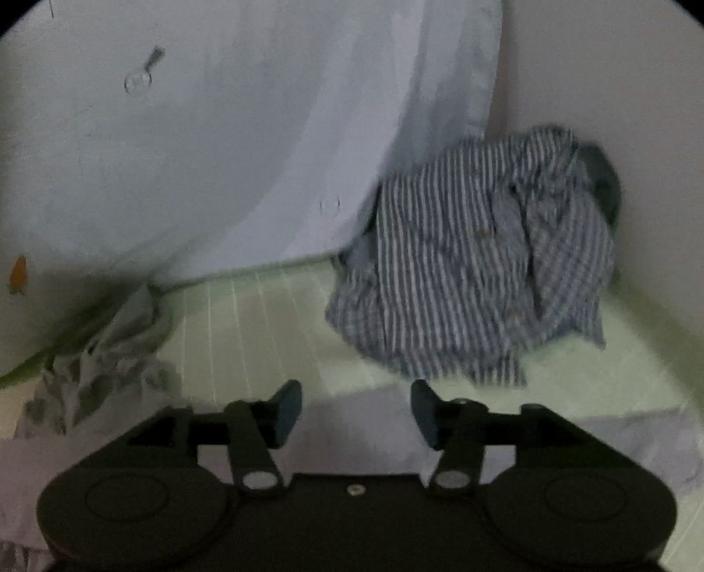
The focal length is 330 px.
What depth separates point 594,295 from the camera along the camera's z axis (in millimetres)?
280

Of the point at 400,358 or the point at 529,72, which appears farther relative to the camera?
the point at 529,72

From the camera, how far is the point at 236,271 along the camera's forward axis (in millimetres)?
438

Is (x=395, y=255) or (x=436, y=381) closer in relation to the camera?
(x=436, y=381)

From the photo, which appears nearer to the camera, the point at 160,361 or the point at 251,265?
the point at 160,361

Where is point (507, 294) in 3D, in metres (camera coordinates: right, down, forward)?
(0.142, -0.010, 0.287)

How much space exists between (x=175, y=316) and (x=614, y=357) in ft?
1.835

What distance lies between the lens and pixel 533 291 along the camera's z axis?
0.281 m

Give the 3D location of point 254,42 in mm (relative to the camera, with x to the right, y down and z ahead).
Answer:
(-111, -282, 253)

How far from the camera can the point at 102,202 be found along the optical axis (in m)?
0.268

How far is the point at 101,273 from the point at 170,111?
21.8cm

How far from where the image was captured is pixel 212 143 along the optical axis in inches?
12.02

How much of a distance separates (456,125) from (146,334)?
557 mm

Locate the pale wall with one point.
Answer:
[615, 87]

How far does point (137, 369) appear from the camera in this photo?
0.310 metres

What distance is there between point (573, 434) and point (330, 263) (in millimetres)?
422

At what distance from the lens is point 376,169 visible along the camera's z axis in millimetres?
372

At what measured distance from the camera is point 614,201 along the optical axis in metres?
0.315
